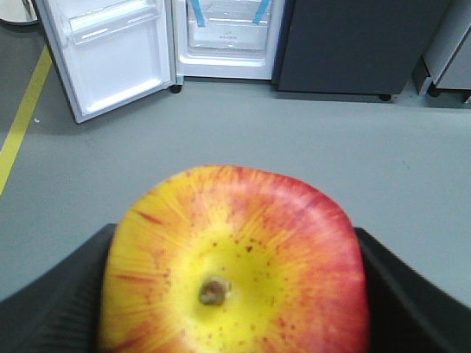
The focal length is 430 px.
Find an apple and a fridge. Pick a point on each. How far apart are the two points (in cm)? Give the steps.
Apple: pixel (233, 272), depth ≈ 9.7 cm
Fridge: pixel (134, 24), depth ≈ 122.2 cm
Difference in the image plane ≈ 48.4 cm
Depth difference = 122.2 - 9.7 = 112.5 cm
Distance = sqrt(difference in the image plane^2 + depth difference^2) = sqrt(48.4^2 + 112.5^2) = 122.5 cm
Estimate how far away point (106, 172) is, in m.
1.372
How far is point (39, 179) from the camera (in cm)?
134.2
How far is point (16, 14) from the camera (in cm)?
179.6
